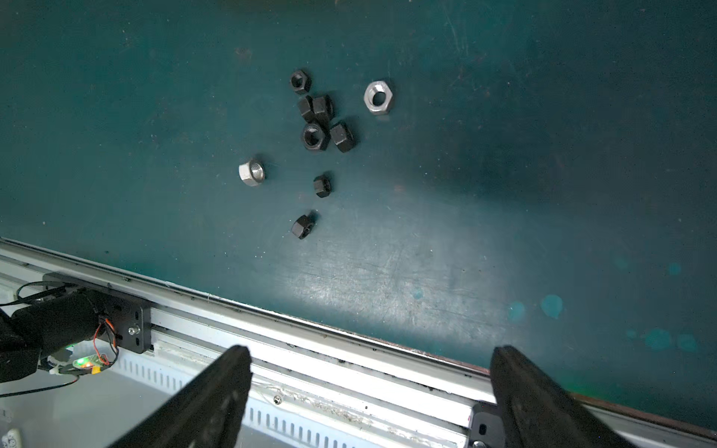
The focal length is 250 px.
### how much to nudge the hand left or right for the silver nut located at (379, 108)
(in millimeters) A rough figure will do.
11 millimeters to the right

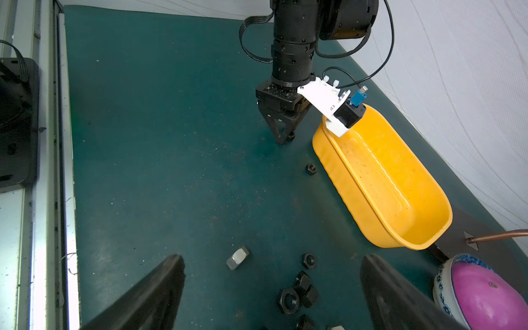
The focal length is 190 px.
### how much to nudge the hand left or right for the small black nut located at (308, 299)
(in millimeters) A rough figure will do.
48 millimeters to the right

